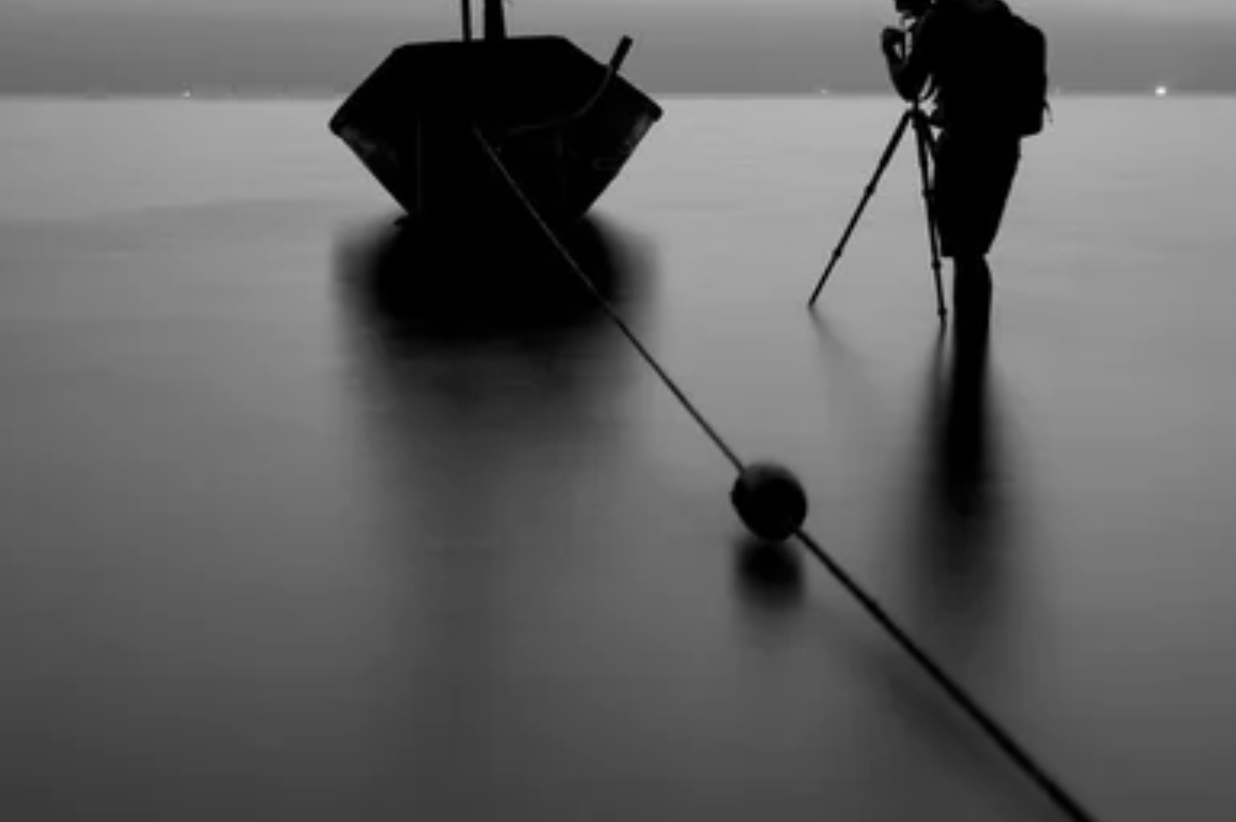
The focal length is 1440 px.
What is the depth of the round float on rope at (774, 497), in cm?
435.9
